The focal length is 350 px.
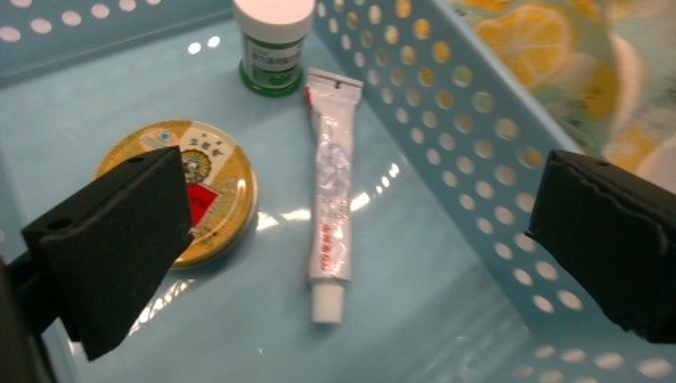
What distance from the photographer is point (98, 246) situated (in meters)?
0.057

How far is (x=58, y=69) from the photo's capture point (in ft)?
0.647

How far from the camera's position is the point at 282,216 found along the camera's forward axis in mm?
182

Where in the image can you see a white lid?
(275,11)

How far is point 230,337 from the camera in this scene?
0.513 ft

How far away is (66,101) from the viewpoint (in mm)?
190

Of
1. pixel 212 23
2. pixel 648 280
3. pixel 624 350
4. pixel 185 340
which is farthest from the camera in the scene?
pixel 212 23

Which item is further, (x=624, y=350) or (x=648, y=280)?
(x=624, y=350)

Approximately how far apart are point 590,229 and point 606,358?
0.090 m

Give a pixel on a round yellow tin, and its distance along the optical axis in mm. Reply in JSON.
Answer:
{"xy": [209, 169], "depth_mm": 160}

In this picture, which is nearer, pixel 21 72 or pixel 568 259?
pixel 568 259

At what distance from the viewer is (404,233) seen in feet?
0.620

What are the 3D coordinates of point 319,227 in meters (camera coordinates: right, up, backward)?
(-0.009, -0.017, -0.161)

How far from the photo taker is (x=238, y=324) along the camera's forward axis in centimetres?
15.9

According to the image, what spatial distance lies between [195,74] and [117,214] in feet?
0.564

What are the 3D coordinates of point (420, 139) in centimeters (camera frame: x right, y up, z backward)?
(4.5, 2.8, -19.0)

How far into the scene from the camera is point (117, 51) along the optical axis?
0.208 meters

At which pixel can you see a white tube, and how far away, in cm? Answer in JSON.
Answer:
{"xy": [329, 190], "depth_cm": 17.1}

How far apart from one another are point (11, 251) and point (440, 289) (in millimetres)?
197

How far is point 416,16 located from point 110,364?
20.2 cm
